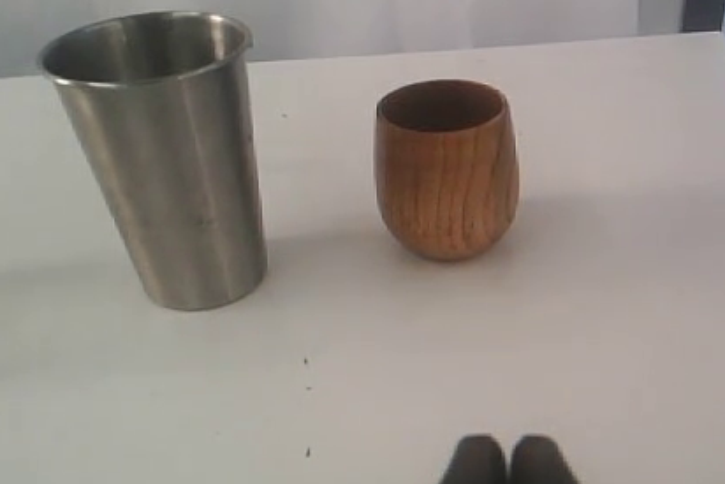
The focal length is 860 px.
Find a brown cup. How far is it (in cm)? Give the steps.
Location: (446, 168)
Edges: (446, 80), (446, 259)
Size in the image = 259 - 80 = 179 px
Physical size: about 9.5 cm
Distance from the camera = focal length * physical size / size in the image = 860 * 9.5 / 179 = 45.6 cm
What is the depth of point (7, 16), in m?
0.763
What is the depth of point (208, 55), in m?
0.418
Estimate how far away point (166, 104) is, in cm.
36.7
